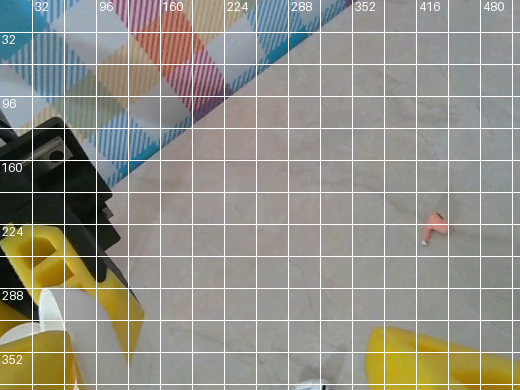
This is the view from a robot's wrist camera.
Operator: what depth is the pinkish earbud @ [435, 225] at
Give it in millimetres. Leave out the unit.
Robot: 371
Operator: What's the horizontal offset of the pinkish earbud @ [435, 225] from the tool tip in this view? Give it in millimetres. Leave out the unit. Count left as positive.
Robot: -203
